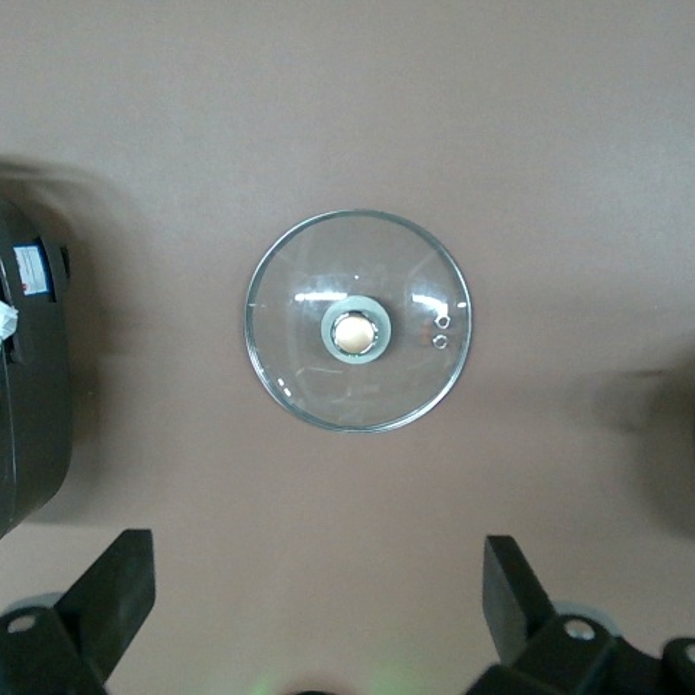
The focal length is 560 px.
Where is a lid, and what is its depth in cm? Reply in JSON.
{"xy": [359, 320], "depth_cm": 53.8}
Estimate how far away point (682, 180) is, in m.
0.553
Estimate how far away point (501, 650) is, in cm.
13.6
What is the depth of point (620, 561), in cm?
63.9
